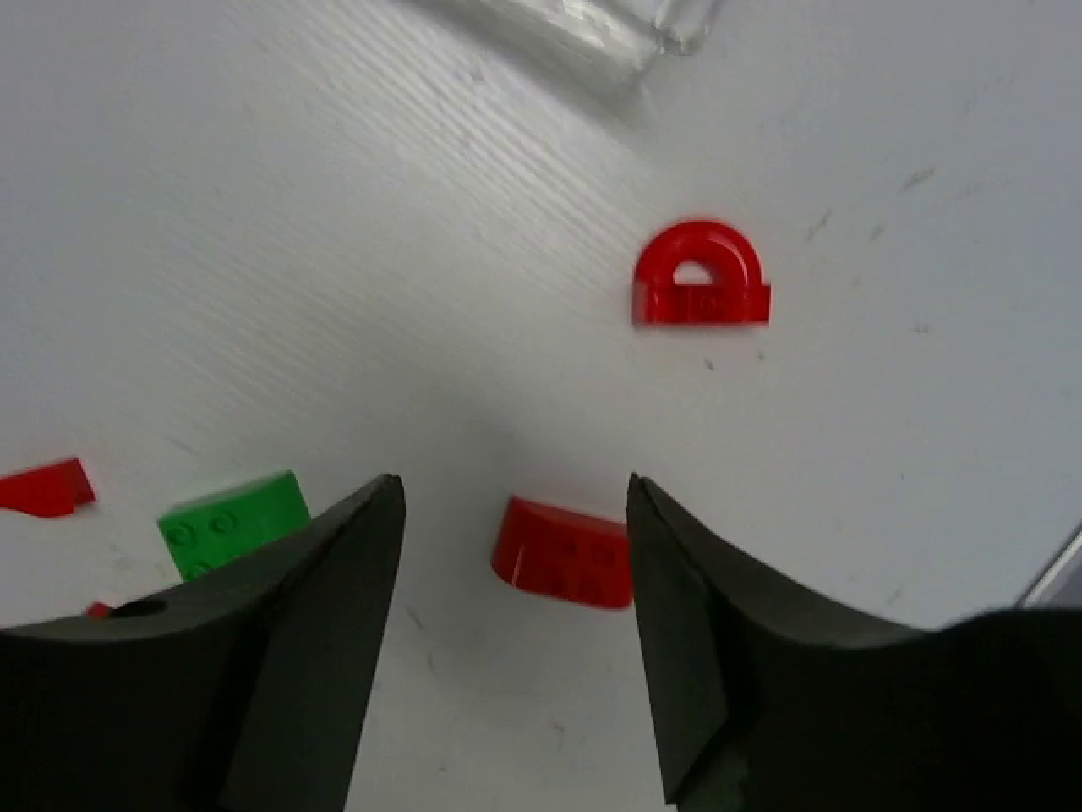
<question>Left or right: in which direction does the green lego seen at (208, 532) need to move to be horizontally centred, with the camera kept still?
A) left B) right</question>
<answer>B)</answer>
<question>To place the green lego seen at (208, 532) at the red arched lego seen at (737, 296), which direction across the image would it travel, left or right?
A) left B) right</question>
<answer>B)</answer>
<question>Is the width of the red arched lego seen at (737, 296) smaller than 0.03 meters?
A) Yes B) No</question>
<answer>B)</answer>
<question>Assuming the red arched lego seen at (737, 296) stays put, should the green lego seen at (208, 532) be carried down or up in the picture to reach it?
A) down B) up</question>
<answer>B)</answer>
